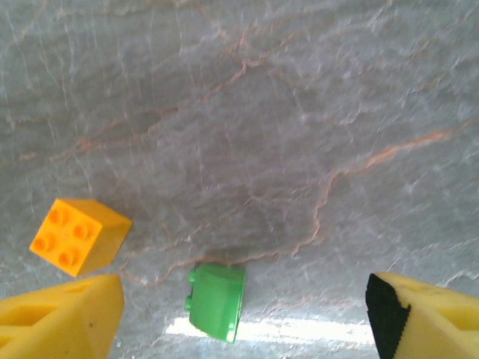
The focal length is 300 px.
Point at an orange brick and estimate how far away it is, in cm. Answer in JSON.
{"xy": [78, 235], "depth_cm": 15.6}
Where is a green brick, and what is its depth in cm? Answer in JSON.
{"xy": [217, 299], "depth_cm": 15.7}
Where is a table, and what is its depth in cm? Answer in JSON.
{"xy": [299, 112], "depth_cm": 19.2}
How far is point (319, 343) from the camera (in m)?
0.177
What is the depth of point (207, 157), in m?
0.195
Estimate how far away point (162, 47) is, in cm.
20.5
